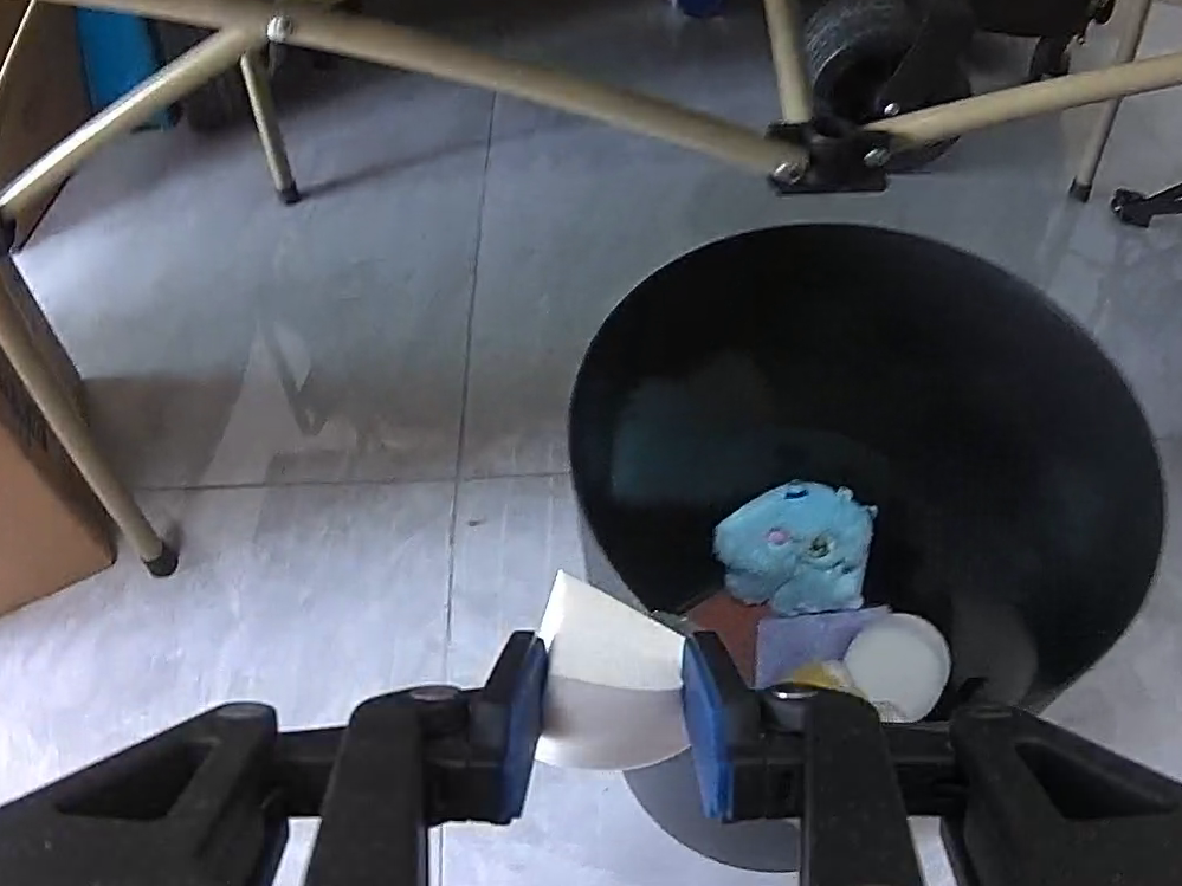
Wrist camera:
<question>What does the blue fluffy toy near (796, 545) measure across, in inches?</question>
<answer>3.3 in, roughly.</answer>
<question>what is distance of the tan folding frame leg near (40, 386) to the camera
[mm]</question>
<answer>I'd estimate 414 mm.</answer>
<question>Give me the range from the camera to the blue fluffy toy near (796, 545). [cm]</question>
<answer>The blue fluffy toy near (796, 545) sits about 47.1 cm away.</answer>
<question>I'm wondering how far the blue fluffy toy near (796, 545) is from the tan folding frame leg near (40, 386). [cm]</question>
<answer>Estimated: 42.9 cm.</answer>
